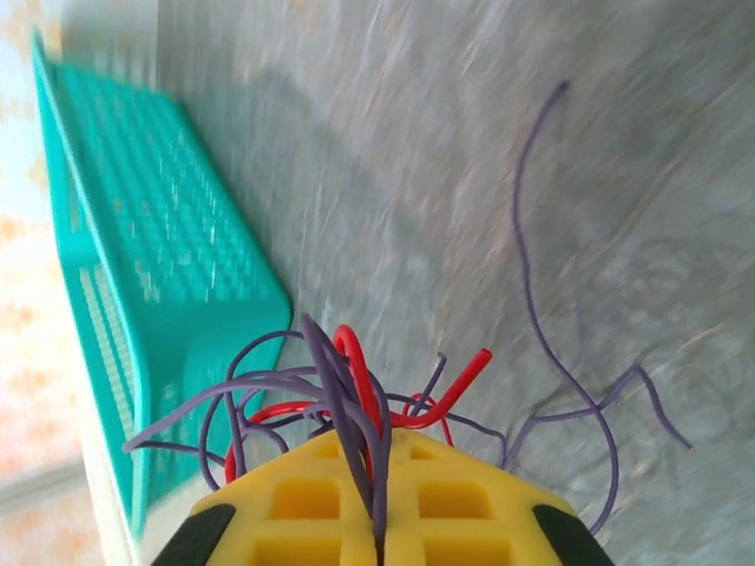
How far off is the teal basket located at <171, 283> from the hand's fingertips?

20.5 cm

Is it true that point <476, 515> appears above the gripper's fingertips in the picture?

no

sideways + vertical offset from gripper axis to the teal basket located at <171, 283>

left by 11.8 cm / down by 4.2 cm

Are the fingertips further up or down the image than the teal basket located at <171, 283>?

down

